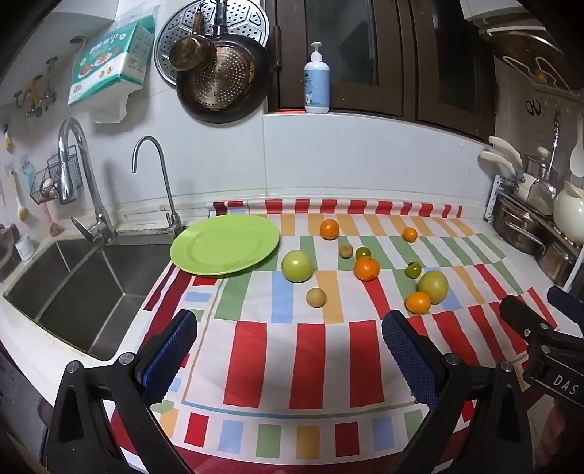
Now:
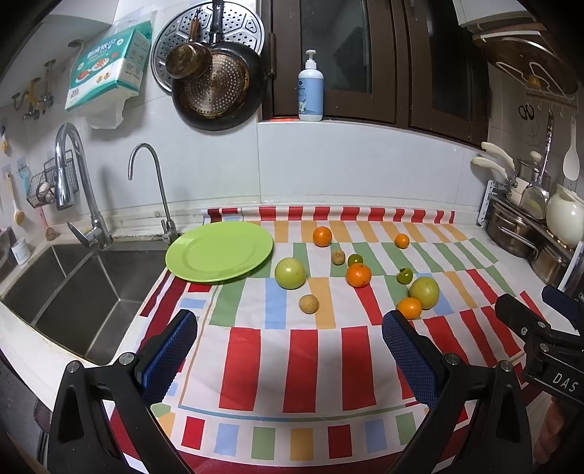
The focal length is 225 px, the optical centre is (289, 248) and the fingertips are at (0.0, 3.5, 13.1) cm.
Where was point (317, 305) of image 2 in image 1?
[324, 299]
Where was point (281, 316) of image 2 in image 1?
[288, 310]
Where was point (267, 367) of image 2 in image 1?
[273, 362]
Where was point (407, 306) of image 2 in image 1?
[415, 300]
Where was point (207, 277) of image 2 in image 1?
[213, 270]
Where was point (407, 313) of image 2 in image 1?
[416, 308]
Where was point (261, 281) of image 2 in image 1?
[267, 274]
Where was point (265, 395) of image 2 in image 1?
[271, 391]
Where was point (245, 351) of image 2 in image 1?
[250, 346]
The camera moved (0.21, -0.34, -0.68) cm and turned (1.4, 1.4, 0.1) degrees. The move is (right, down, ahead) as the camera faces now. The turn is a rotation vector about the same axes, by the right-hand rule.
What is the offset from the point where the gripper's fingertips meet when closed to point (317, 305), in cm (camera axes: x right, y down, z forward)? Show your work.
In image 1: (324, 299)
Lens distortion: small
Without the rotation = (324, 299) rotated by (-1.4, -1.4, -0.1) degrees = (319, 305)
Disparity in x = 319 - 317 = 2 px, too small to triangulate
Depth by eye: about 31.3 cm
Right of the camera: about 4.0 cm
Down from the camera: about 8.3 cm
From the fingertips = (right, down, depth) - fingertips = (4.0, 8.3, 31.3) - (0.0, 3.5, 13.1) = (4.0, 4.8, 18.2) cm
Would closing now pinch that exact spot? no
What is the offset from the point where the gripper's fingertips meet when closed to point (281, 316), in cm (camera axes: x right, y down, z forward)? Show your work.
In image 1: (288, 310)
Lens distortion: small
Without the rotation = (288, 310) rotated by (-1.4, -1.4, -0.1) degrees = (283, 316)
Disparity in x = 283 - 281 = 2 px, too small to triangulate
Depth by eye: about 30.6 cm
Right of the camera: about -1.1 cm
Down from the camera: about 9.7 cm
From the fingertips = (right, down, depth) - fingertips = (-1.1, 9.7, 30.6) - (0.0, 3.5, 13.1) = (-1.1, 6.2, 17.5) cm
Would closing now pinch that exact spot? no
